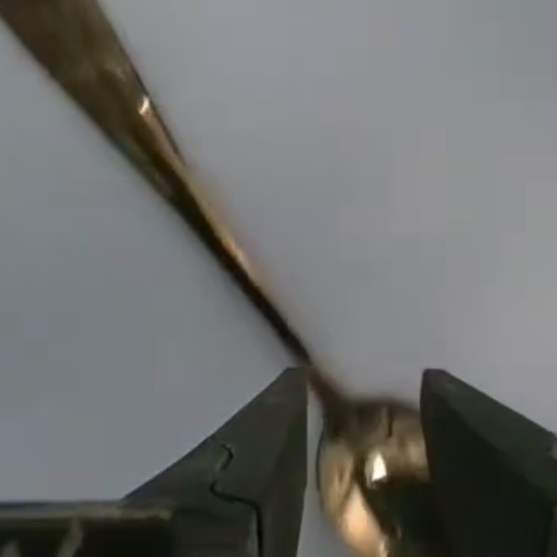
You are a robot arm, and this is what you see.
Input: To get my fingers lined up with the dark spoon at pixel (157, 152), which way and how far do I move sideways? Report lengths in millimetres.
Output: left: 44
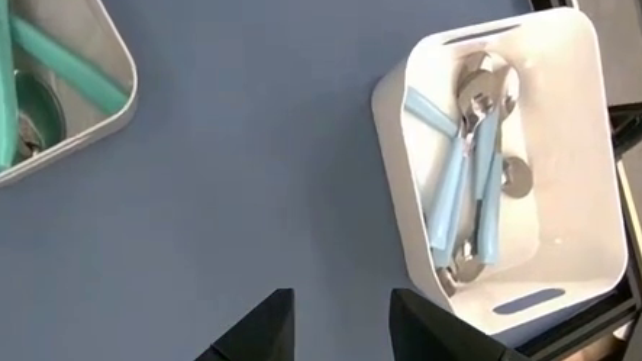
Input: To get my fingers lined up with the white tray at pixel (573, 106), which way and how far do I move sideways? Report lengths in millimetres.
Output: right: 178
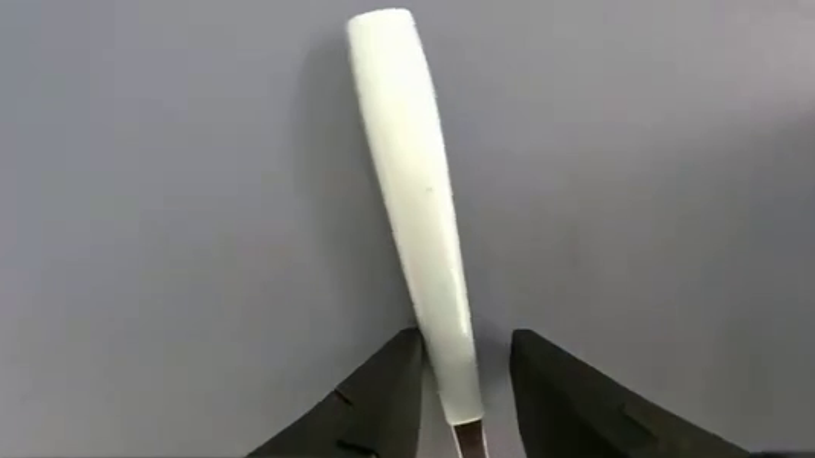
Input: To get my fingers lined up with the pale-blue handle at pixel (408, 168), which way and how far do I move sideways? Report lengths in millimetres.
Output: left: 14
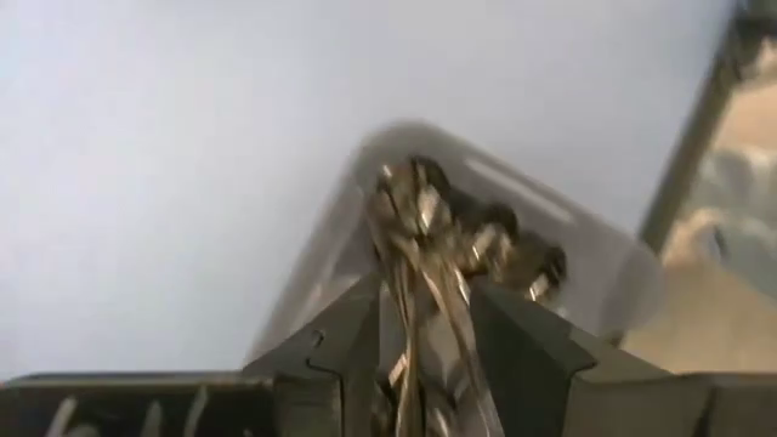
Input: To get my fingers lined up with the tray at pixel (318, 262), which way and how far do I move sideways? Report lengths in millimetres.
Output: left: 55
